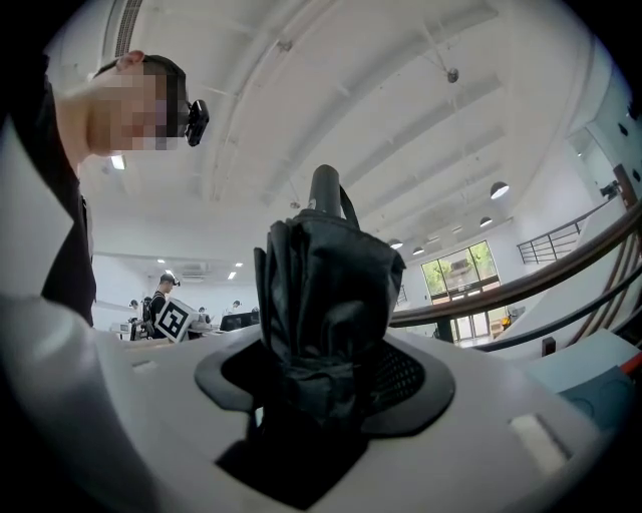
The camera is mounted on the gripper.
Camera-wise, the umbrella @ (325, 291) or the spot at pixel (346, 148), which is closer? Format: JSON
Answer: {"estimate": "umbrella @ (325, 291)"}
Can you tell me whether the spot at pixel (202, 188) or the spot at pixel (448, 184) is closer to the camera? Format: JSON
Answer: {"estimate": "spot at pixel (202, 188)"}
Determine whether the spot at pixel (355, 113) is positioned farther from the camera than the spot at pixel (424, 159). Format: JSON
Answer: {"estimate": false}
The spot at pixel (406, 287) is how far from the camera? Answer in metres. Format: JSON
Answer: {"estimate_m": 6.84}
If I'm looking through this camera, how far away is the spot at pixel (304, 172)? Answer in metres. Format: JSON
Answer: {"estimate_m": 3.01}
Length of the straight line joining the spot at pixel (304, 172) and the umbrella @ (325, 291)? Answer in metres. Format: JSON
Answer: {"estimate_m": 3.43}
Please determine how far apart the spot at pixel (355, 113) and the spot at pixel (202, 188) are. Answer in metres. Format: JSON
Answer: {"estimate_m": 3.05}
